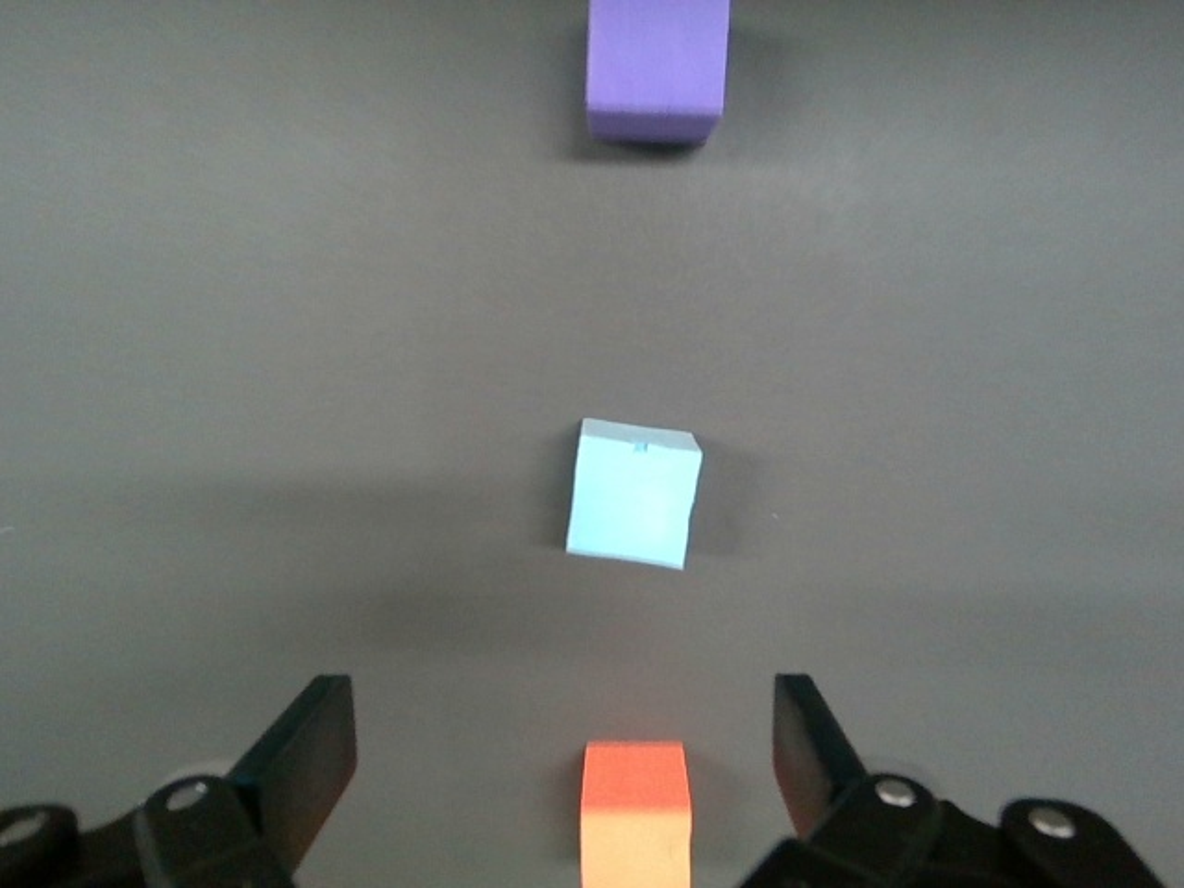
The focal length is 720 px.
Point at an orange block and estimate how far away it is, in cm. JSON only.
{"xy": [635, 803], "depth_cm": 39.1}
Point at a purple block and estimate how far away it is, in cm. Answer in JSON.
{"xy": [655, 50], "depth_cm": 31.4}
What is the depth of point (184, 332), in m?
0.40
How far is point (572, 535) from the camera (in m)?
0.36
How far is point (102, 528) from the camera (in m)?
0.42
